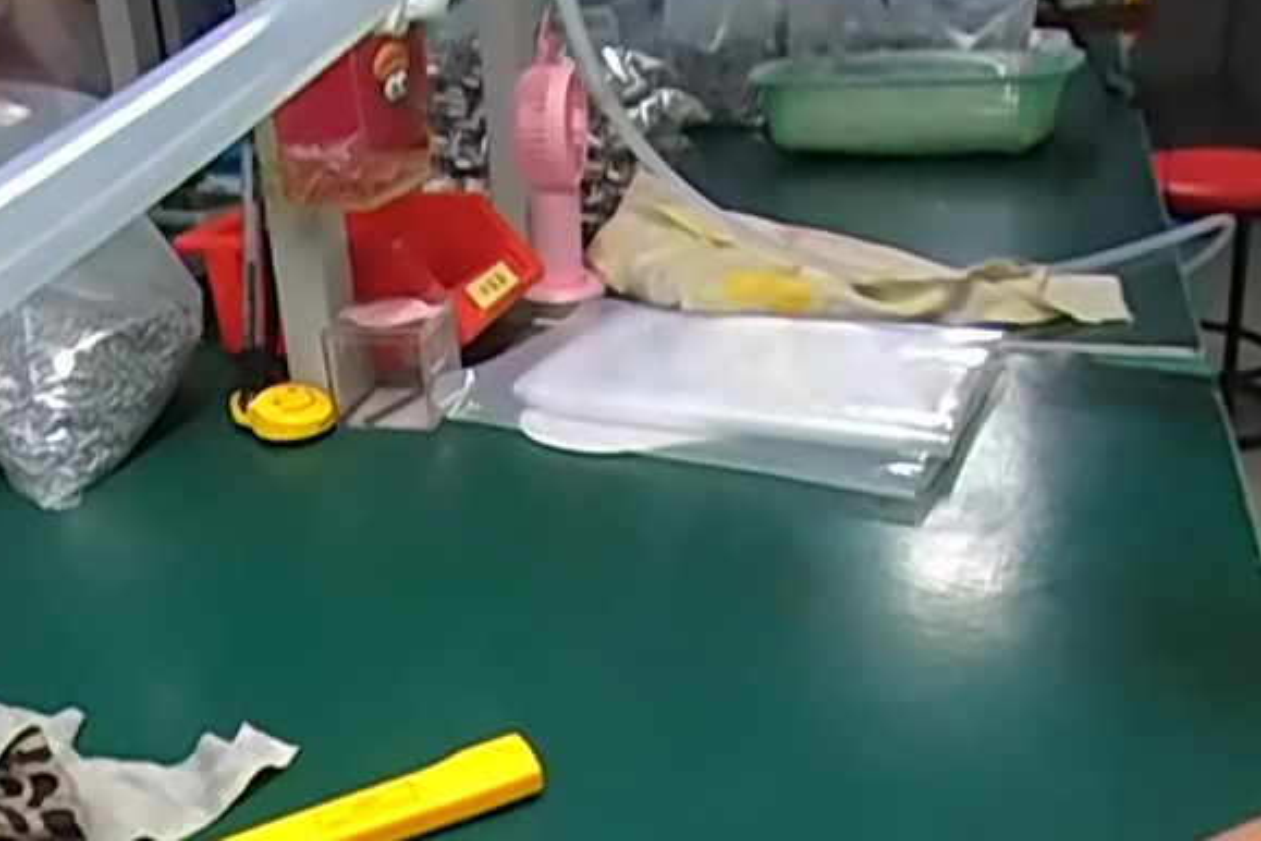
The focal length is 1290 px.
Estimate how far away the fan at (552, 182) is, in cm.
86.9
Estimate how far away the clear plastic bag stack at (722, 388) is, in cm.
69.4
